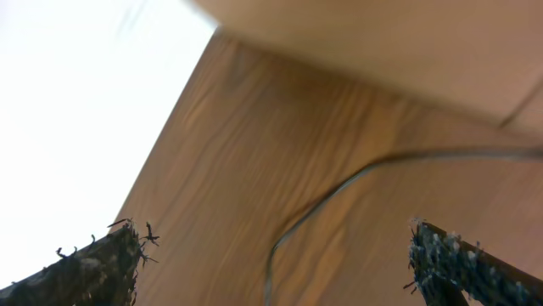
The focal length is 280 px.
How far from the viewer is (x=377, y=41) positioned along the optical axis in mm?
233

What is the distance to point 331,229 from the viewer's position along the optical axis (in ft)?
0.963

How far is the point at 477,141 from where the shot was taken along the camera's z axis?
0.248m

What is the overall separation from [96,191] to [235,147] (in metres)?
0.238

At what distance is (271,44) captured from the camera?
0.381 meters

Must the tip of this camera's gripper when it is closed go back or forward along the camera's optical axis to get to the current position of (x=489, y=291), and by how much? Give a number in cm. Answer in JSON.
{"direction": "back", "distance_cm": 3.6}

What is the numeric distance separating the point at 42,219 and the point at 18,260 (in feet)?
0.218

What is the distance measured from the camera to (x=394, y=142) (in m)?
0.281

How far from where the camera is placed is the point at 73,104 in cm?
35.4

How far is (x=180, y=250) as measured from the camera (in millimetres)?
387

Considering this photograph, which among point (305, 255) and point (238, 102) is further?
point (238, 102)

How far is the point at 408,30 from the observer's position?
19.6 centimetres

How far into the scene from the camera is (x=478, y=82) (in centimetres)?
21.5

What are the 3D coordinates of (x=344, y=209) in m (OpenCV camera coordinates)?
(0.080, 0.061, 0.291)

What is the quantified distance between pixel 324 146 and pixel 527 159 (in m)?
0.177

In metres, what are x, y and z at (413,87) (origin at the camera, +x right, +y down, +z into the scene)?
(0.147, -0.065, 0.278)

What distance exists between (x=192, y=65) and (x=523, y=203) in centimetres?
44.9

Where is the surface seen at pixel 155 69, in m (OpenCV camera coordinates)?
(-0.171, -0.124, 0.413)

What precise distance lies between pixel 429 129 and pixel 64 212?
492 millimetres

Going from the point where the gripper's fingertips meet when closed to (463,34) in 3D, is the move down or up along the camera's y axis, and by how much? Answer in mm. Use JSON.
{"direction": "up", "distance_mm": 109}

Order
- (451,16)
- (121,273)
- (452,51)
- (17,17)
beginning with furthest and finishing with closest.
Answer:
(17,17) > (452,51) > (451,16) > (121,273)

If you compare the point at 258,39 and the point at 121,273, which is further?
the point at 258,39

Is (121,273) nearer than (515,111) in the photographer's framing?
Yes

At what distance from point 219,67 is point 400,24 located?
0.294 m

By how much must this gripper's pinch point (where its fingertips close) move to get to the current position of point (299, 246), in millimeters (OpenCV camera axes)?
(34, 70, 212)

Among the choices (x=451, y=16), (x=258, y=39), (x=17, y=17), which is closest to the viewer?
(x=451, y=16)

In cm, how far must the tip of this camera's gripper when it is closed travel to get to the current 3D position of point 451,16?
17.3
